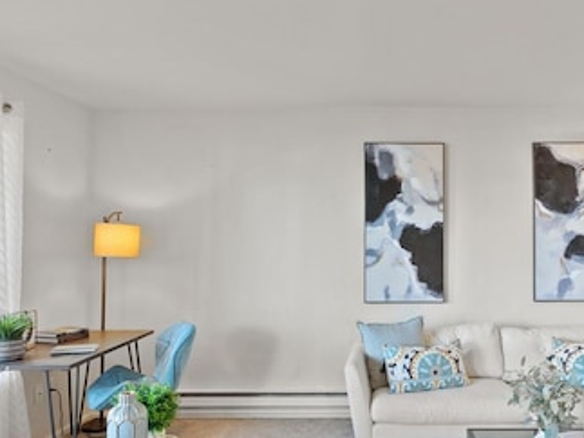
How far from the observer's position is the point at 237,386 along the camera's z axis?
423 cm

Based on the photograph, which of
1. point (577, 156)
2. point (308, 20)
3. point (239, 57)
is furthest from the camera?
point (577, 156)

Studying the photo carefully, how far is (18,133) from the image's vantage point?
3.53 metres

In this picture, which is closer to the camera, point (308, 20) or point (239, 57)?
point (308, 20)

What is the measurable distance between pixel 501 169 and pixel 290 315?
2.08 metres

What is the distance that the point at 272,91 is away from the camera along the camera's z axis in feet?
12.6

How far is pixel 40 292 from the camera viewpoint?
12.7ft

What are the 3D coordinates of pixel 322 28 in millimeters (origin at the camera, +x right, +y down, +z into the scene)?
(176, -966, 2706)

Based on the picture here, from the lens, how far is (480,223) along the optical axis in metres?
3.98

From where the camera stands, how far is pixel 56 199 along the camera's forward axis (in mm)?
4089

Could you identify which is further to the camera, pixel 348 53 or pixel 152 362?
pixel 152 362

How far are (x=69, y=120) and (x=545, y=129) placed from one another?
3673 mm

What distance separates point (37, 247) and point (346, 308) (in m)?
2.23

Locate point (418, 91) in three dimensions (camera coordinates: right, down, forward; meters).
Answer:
(0.93, -0.91, 3.69)

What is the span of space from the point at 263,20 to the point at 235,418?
297 centimetres

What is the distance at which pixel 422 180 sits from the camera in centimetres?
405

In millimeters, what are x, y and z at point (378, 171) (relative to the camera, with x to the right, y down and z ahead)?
(712, -378, 4112)

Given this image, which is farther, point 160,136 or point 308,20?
point 160,136

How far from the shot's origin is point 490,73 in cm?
322

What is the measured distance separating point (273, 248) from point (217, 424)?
1420 mm

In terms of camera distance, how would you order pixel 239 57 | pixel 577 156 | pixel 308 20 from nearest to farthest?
pixel 308 20 → pixel 239 57 → pixel 577 156

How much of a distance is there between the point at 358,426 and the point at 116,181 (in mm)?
2778

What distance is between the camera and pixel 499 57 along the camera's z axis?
294cm
